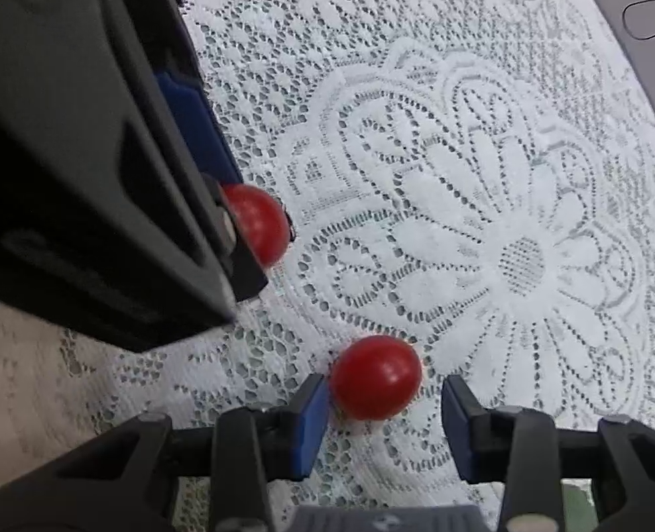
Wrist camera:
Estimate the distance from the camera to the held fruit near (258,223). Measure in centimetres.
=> 14.8 cm
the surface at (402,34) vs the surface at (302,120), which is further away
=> The surface at (402,34)
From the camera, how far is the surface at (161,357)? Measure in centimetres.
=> 16.0 cm
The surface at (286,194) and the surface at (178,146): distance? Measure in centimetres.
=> 11.6 cm
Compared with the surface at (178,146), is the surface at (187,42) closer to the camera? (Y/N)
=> N
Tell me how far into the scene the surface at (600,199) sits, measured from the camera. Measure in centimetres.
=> 28.8 cm
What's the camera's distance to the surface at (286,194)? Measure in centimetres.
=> 19.4 cm
